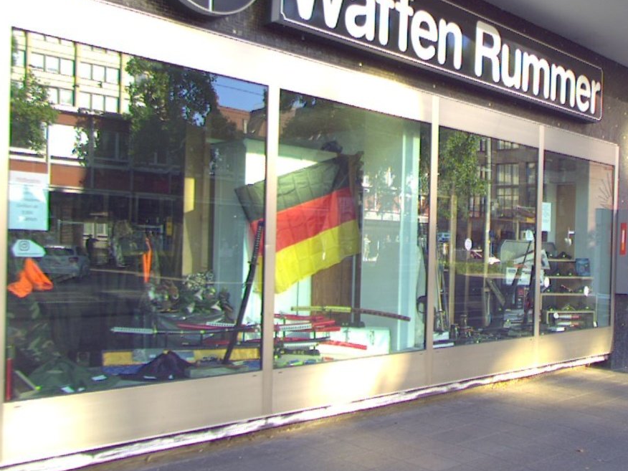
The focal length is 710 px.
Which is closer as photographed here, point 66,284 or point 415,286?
point 66,284

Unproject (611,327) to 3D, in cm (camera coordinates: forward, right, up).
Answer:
(823, 357, -106)

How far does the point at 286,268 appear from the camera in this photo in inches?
244

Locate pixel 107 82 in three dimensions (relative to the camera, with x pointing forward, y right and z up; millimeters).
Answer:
(10056, -2791, 2009)

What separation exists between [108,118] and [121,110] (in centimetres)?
45

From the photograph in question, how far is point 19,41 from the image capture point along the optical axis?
3894mm

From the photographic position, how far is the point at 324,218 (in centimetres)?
649

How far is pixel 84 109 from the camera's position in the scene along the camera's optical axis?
11995mm

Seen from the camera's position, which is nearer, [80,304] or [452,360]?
[80,304]

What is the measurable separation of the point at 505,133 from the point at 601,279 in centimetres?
295

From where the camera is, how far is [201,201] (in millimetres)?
6281

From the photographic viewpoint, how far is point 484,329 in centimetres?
739

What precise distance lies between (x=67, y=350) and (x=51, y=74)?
576cm

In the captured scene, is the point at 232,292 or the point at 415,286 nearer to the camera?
the point at 232,292

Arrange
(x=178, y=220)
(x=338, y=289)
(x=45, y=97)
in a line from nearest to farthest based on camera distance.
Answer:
(x=178, y=220) → (x=338, y=289) → (x=45, y=97)

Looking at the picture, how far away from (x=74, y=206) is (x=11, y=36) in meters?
5.13

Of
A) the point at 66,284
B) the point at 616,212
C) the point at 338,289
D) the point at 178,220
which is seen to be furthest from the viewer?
the point at 616,212

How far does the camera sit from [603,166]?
8674 mm

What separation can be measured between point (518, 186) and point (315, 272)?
4.57 meters

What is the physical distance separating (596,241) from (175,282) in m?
5.41

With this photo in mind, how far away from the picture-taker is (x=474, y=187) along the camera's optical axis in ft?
34.4

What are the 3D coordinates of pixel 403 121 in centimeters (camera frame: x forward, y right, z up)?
(626, 80, 97)

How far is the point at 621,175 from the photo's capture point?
8.47 m
